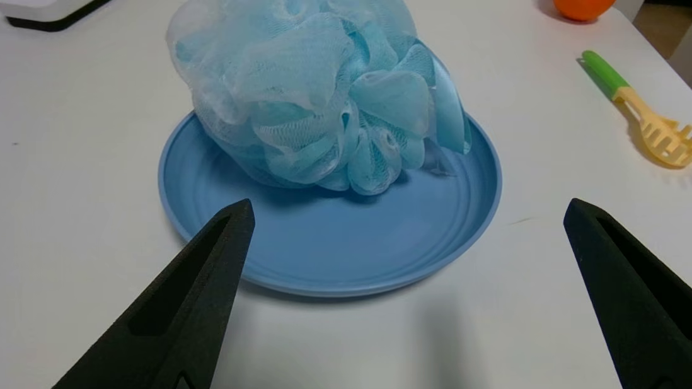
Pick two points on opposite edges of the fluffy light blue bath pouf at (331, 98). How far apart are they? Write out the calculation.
Physical span ≈ 13.9 cm
Edge pixels: (191, 98), (459, 98)
Span in the image = 459 - 191 = 268 px
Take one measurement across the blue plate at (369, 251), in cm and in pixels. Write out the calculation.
Physical span ≈ 17.4 cm
Edge pixels: (162, 205), (497, 207)
Span in the image = √((497 - 162)² + (207 - 205)²) = 335 px
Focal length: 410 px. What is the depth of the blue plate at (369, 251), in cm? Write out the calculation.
Depth = focal length · physical span / span in the image = 410 · 17.4 / 335 = 21.3 cm
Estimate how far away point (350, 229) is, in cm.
23.7
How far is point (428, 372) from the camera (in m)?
0.188
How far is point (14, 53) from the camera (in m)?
0.349
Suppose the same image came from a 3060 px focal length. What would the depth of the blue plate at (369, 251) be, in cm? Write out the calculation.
Depth = focal length · physical span / span in the image = 3060 · 17.4 / 335 = 158.9 cm
